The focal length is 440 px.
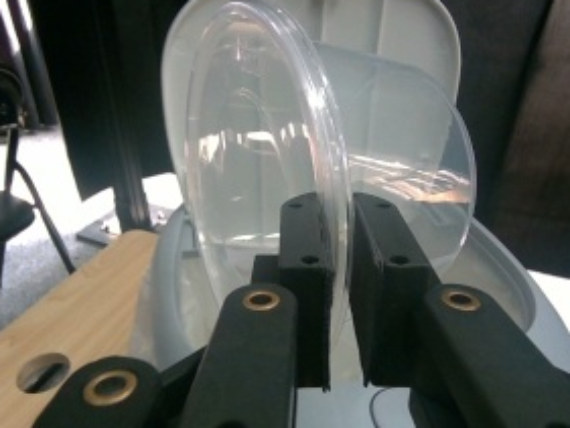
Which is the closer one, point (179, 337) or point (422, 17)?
point (179, 337)

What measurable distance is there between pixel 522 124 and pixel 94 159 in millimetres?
1286

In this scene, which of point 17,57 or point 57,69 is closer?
point 57,69

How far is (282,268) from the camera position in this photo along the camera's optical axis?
80 mm

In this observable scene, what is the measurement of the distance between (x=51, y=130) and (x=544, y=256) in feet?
7.721

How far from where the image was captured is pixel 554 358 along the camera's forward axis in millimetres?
177

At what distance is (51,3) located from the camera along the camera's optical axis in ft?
3.939

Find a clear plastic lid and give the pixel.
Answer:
(270, 177)

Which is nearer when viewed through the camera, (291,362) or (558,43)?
(291,362)

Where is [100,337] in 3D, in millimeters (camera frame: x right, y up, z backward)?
(-205, -138, -491)

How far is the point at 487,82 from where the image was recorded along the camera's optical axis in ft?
3.550

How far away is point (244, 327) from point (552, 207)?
1.319m

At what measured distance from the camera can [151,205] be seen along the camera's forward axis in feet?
5.482

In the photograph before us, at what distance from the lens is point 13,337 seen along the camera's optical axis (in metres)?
0.486

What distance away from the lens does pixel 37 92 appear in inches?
87.95

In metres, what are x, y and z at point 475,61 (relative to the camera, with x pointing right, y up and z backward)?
(0.470, 0.375, -1.074)

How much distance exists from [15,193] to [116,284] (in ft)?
2.162

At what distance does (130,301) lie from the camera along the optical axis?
0.541 meters
